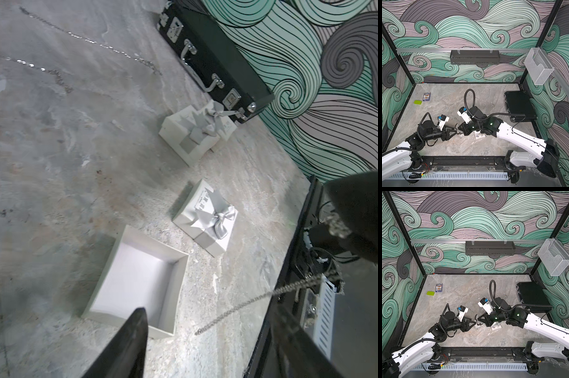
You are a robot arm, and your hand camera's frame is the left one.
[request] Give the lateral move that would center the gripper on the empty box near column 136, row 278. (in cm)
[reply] left 7.3 cm
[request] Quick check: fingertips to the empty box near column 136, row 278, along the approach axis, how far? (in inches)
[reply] 3.6 in
